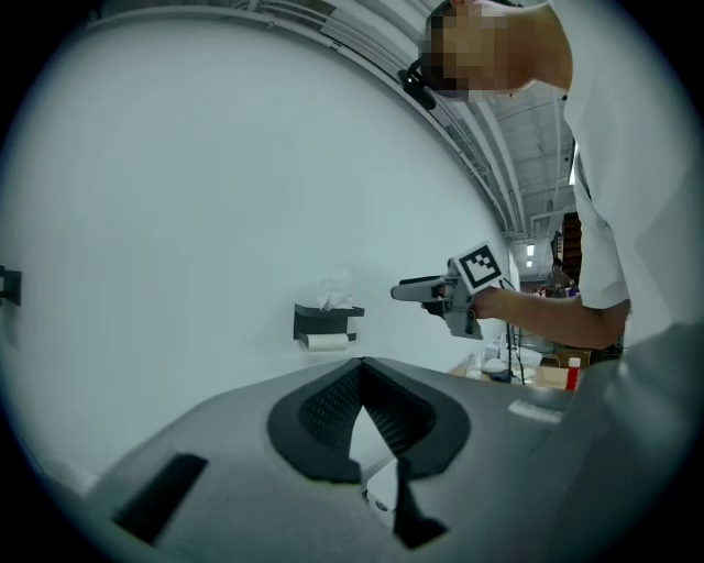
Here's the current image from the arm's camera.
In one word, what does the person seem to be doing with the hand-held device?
Demonstrating

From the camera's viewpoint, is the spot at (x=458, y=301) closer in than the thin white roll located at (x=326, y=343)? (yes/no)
yes

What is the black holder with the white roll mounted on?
A plain white wall

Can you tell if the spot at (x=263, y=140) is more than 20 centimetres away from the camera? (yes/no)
yes

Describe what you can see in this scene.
Your dark gripper jaws are in the foreground, in front of a large plain white wall with a black holder that has a white roll below and crumpled white material on top. On the right, a person in a white shirt holds a grey gripper device with a square black-and-white marker on it. Pipes run along the ceiling, and there is a cluttered area in the background.

